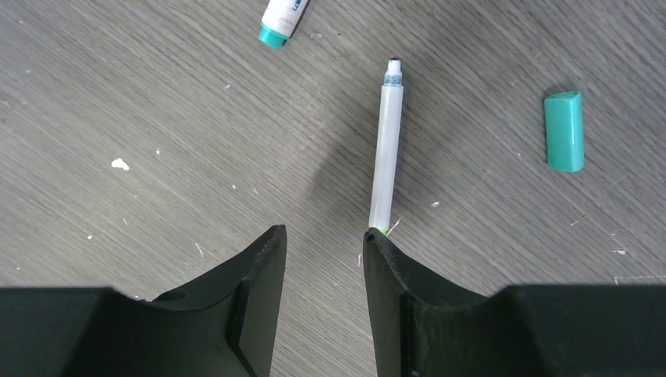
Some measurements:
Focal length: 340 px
If the photo is rotated 180 degrees, on which side of the white pen at pixel (x=392, y=88) does the teal cap at pixel (x=565, y=137) appear, left or right? Left
Does nudging the white pen at pixel (x=392, y=88) on its right side, as the camera sees it, move it farther or closer, relative to the teal cap at pixel (x=565, y=137)? Farther
